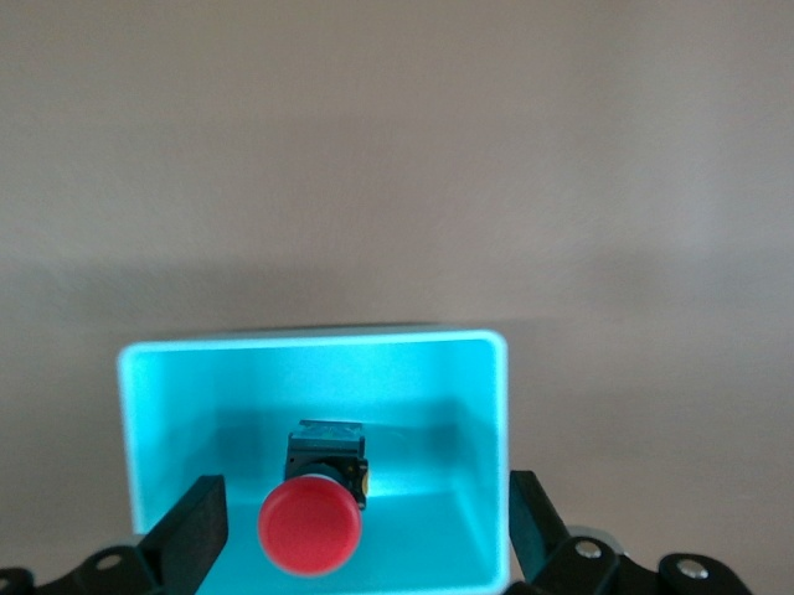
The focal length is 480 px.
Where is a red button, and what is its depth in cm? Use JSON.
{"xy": [310, 517], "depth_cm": 17.8}
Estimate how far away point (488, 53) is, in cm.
24.3
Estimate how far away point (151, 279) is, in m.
0.244
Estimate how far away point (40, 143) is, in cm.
23.6
